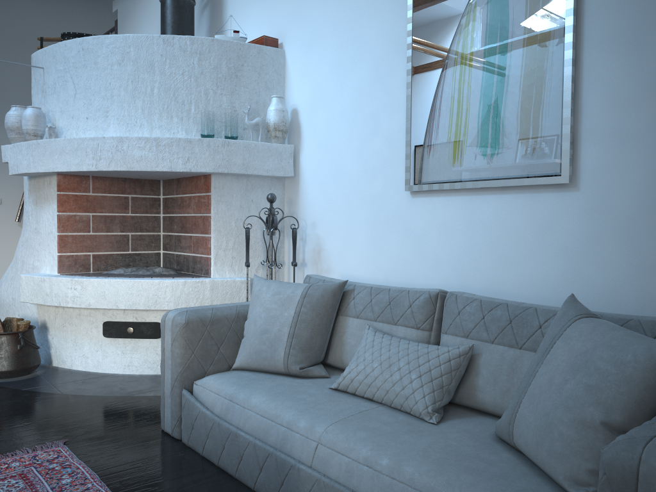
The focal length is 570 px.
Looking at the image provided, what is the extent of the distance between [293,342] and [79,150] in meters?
2.19

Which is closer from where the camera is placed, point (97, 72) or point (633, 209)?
point (633, 209)

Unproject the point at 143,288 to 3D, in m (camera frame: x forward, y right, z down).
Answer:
(3.75, -1.22, 0.28)

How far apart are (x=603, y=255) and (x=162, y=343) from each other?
6.79 ft

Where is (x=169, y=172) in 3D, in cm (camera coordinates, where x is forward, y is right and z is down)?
(381, -106, -49)

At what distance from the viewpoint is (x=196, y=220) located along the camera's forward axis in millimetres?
4068

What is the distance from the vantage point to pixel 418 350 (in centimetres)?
218

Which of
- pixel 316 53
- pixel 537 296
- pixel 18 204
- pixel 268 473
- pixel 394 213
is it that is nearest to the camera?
pixel 268 473

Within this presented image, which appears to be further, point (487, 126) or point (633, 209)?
point (487, 126)

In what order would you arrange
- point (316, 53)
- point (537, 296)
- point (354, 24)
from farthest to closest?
1. point (316, 53)
2. point (354, 24)
3. point (537, 296)

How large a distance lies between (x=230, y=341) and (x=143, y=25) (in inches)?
163

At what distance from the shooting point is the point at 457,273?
301 cm

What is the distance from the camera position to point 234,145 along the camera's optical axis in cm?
382

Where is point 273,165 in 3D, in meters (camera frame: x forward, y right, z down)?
(3.95, -0.38, -0.56)

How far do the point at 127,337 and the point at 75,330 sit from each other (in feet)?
1.39

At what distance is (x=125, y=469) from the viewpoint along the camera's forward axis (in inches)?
93.8

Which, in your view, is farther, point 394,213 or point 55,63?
point 55,63

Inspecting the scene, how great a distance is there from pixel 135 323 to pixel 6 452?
1.39 meters

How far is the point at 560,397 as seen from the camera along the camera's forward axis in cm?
156

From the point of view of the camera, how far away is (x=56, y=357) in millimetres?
4077

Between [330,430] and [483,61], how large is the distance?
6.34ft

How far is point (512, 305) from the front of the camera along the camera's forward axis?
82.7 inches

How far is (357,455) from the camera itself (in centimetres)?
183
